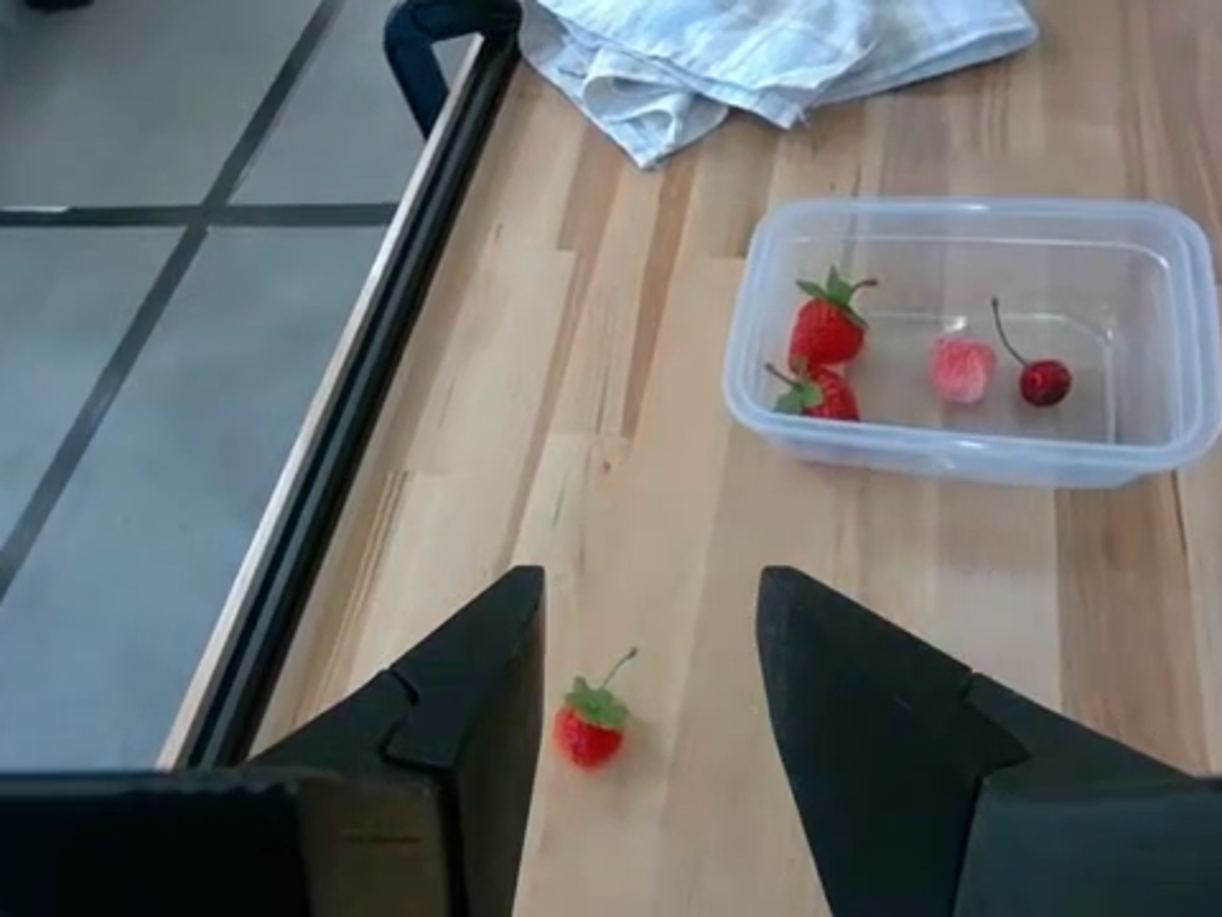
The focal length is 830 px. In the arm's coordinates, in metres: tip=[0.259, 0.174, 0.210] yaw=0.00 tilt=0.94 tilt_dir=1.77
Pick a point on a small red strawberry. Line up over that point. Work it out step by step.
Small red strawberry: pixel (831, 329)
Spot straight below the gripper: (786, 843)
Gap right in the picture ≈ 0.046 m
Gap up in the picture ≈ 0.204 m
Picture right, in the arm's axes = (cos(yaw), sin(yaw)) = (cos(0.00), sin(0.00)) = (1.000, 0.000)
Picture up, in the arm's axes = (-sin(yaw), cos(yaw)) = (0.000, 1.000)
Move = gap right · picture right + gap up · picture up = 0.046 · (1.000, 0.000) + 0.204 · (0.000, 1.000) = (0.046, 0.204) m
New position = tip + move = (0.259, 0.174) + (0.046, 0.204) = (0.305, 0.378) m
Distance to move = √(0.046² + 0.204²) = 0.209 m
Already lined up (within 0.02 m)? 0.209 ≥ 0.02, so no
